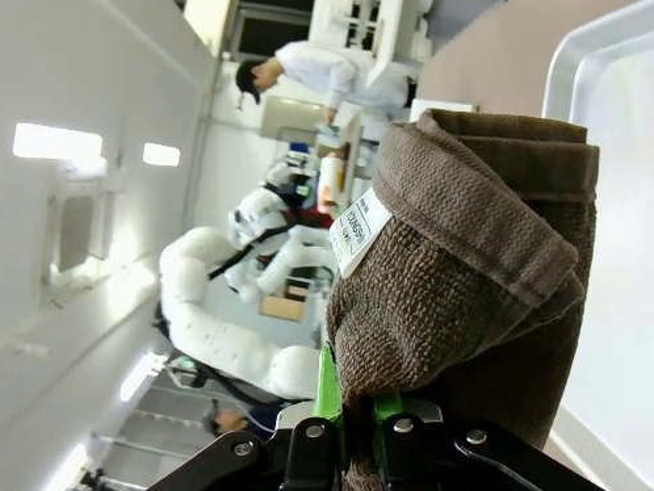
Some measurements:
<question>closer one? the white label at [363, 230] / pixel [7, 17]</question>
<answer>white label at [363, 230]</answer>
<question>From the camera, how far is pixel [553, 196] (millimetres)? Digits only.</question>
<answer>118</answer>
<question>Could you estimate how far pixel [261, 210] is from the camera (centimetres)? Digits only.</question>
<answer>131.7</answer>
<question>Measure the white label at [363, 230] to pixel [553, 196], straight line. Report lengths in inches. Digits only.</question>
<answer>2.1</answer>
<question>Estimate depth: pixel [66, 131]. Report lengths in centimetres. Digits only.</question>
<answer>263.9</answer>
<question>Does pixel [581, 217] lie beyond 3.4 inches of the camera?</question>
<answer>Yes</answer>
